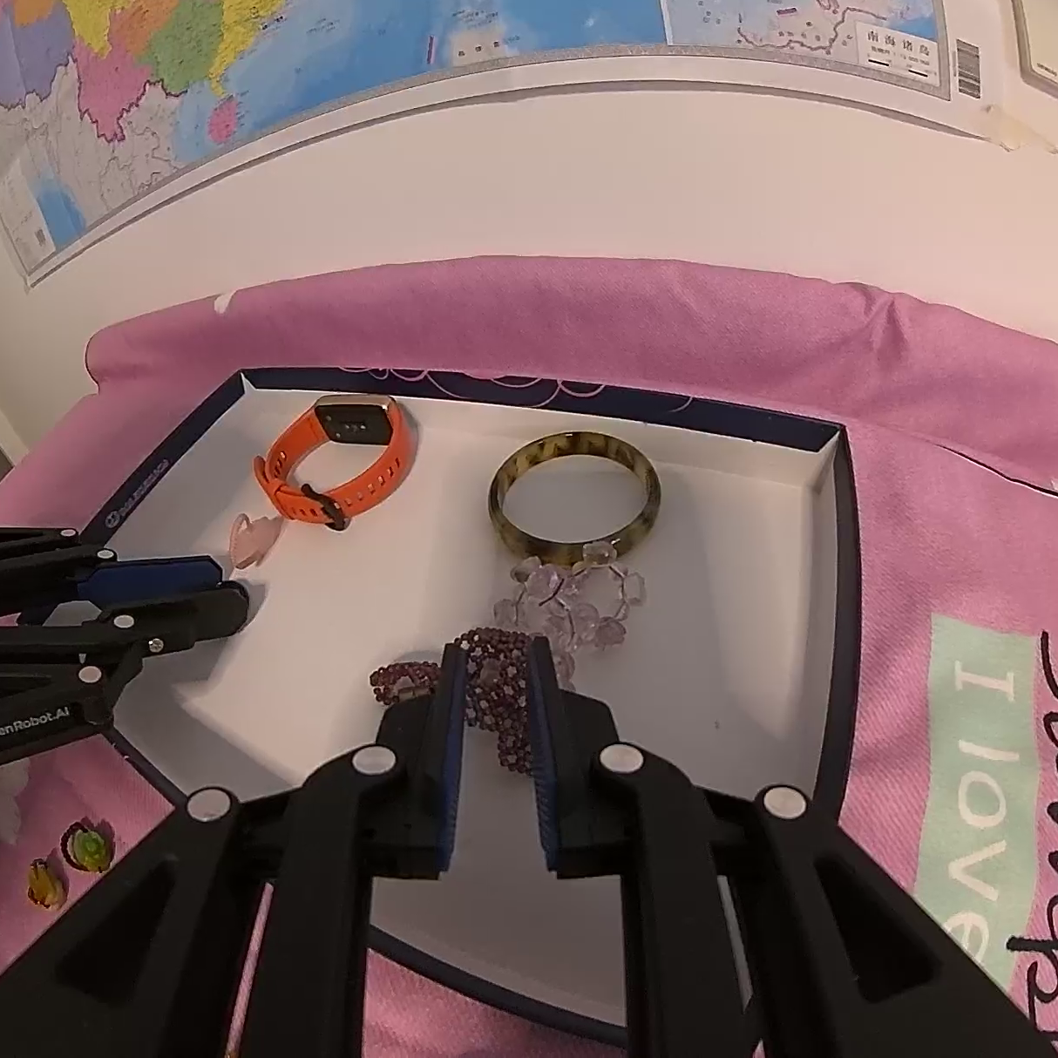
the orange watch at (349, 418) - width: 7 cm.
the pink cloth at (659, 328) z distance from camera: 24 cm.
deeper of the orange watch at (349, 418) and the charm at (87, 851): The orange watch.
